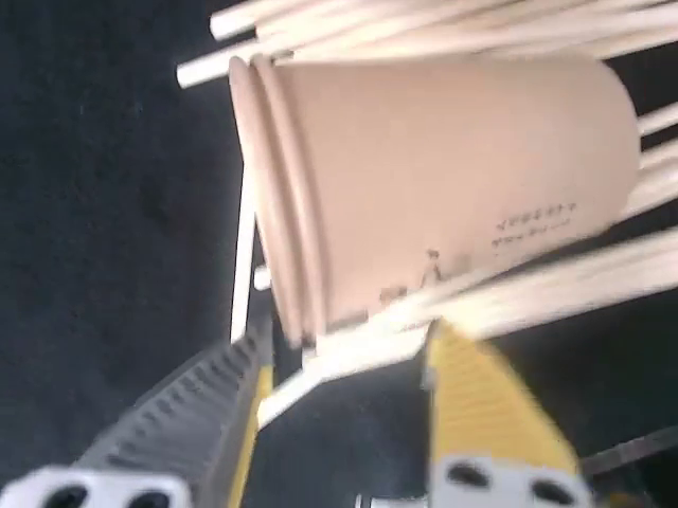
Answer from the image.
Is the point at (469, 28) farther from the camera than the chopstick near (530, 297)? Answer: No
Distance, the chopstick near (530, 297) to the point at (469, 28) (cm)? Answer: 10.7 cm
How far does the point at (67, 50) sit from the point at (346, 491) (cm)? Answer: 23.0 cm
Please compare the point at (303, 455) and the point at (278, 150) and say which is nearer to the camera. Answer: The point at (278, 150)
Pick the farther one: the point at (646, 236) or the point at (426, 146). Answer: The point at (646, 236)
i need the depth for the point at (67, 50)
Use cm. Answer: 15.0 cm
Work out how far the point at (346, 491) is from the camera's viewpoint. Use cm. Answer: 24.8 cm
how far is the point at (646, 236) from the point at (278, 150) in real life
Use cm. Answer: 15.7 cm
